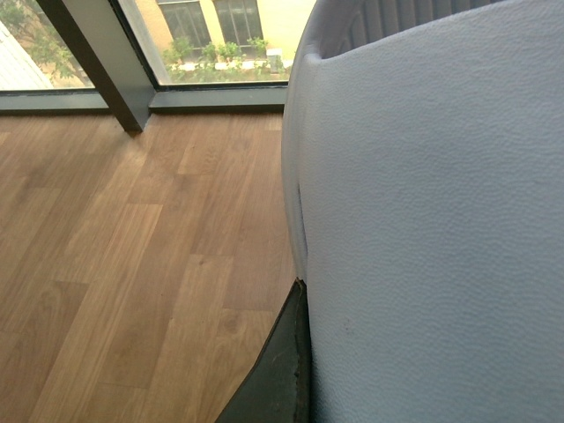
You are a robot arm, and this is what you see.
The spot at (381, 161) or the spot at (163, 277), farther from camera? the spot at (163, 277)
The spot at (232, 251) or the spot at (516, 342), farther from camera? the spot at (232, 251)
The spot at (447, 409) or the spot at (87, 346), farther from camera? the spot at (87, 346)
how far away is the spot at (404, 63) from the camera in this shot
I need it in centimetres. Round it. 6 cm
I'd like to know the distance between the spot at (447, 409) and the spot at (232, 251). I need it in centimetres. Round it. 73 cm
